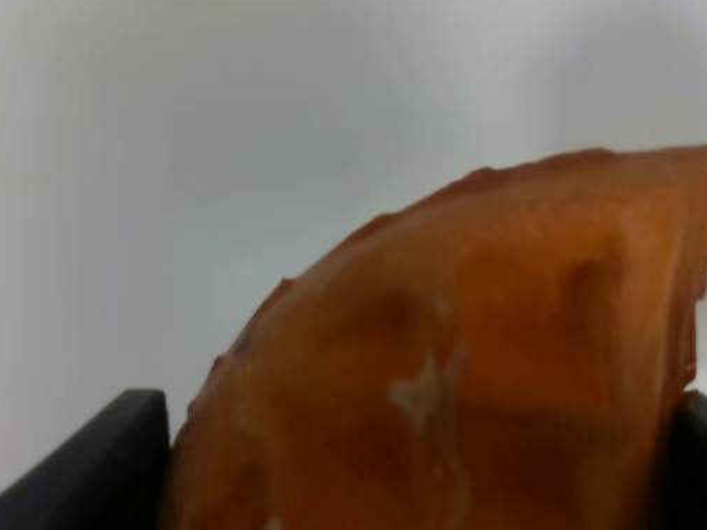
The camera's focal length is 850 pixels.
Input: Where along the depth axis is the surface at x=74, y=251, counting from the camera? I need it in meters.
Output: about 0.29 meters
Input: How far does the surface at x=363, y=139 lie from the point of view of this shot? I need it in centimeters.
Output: about 28 centimeters
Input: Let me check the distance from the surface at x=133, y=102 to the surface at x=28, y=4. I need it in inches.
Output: about 2 inches
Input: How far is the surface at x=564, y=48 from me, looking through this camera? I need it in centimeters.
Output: about 27 centimeters
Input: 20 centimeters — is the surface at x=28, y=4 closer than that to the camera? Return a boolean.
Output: false
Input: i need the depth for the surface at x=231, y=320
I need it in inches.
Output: about 11 inches
